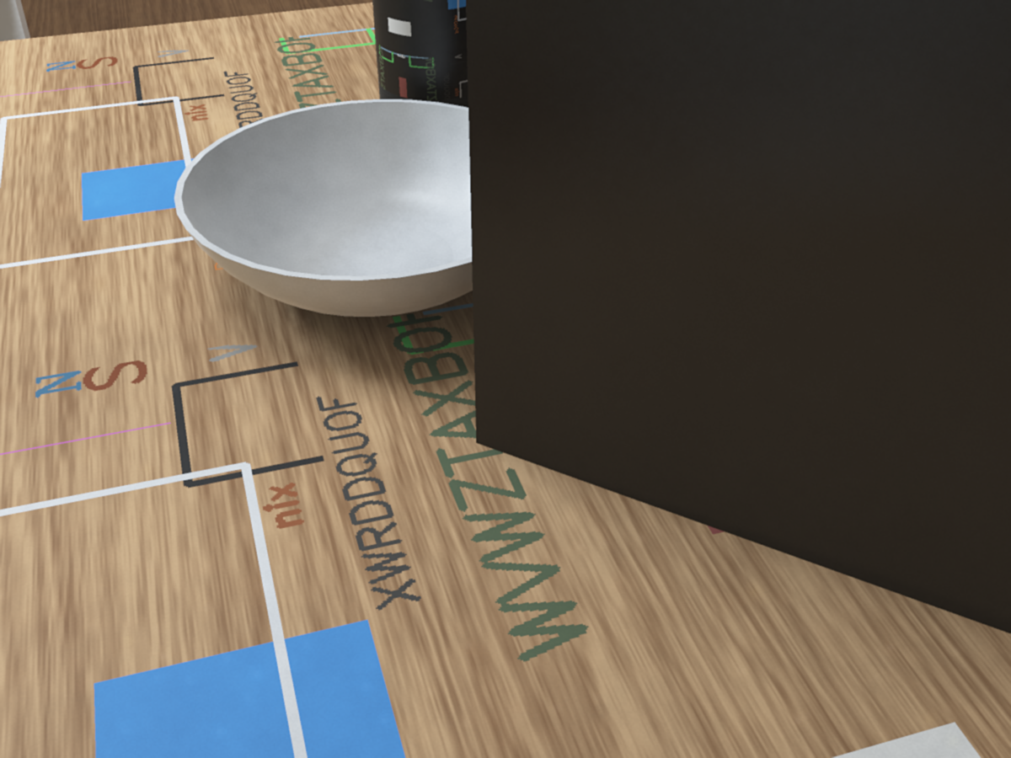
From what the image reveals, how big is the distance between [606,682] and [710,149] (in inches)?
6.18

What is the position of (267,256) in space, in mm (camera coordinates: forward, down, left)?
(515, -56, 108)

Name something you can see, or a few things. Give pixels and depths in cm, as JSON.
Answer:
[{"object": "bowl", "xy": [339, 205], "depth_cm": 55.3}]

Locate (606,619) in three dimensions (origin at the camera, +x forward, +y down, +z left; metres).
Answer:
(0.356, 0.075, -0.031)

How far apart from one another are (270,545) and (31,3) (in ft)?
9.123

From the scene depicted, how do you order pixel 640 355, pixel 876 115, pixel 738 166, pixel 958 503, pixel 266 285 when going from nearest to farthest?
pixel 876 115, pixel 738 166, pixel 958 503, pixel 640 355, pixel 266 285

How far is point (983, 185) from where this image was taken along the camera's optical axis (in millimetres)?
280

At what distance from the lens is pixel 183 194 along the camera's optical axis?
1.591 feet

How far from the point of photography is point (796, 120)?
0.967 ft

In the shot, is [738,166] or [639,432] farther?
[639,432]

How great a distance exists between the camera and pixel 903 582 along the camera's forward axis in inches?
14.18

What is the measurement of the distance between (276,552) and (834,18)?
23.7cm

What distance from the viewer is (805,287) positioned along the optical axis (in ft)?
1.050

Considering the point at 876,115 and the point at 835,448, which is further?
the point at 835,448

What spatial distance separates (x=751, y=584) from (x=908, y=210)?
0.441ft

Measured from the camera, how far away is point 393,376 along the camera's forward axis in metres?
0.456

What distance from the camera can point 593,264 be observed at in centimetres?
35.2

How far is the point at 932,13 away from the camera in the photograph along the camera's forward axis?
0.265 meters
